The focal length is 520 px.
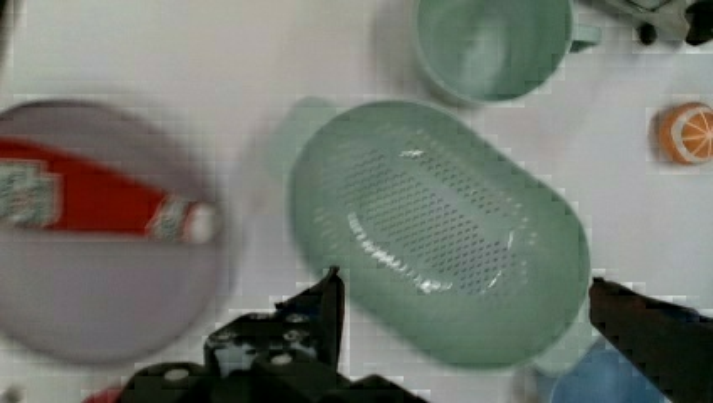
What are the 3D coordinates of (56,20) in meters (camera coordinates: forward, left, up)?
(0.458, 0.272, 0.155)

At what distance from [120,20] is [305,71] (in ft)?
0.551

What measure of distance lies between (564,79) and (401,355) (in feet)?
0.972

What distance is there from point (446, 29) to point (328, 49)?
10.6cm

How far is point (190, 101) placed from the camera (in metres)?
0.458

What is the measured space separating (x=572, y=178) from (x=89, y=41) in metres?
0.454

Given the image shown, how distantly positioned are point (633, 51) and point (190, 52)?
40.6 cm

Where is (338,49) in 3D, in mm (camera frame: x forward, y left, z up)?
(462, 23, 130)

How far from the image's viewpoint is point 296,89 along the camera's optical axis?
461 mm

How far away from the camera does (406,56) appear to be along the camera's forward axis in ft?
1.512

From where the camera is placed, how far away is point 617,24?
488 mm

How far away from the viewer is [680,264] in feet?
1.603

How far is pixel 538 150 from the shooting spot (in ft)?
1.599

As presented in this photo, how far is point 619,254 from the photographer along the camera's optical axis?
1.593ft

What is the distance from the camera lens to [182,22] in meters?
0.459

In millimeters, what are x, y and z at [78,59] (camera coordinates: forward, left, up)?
(458, 252, 120)

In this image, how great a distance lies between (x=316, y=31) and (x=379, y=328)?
0.898ft

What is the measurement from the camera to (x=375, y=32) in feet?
1.515
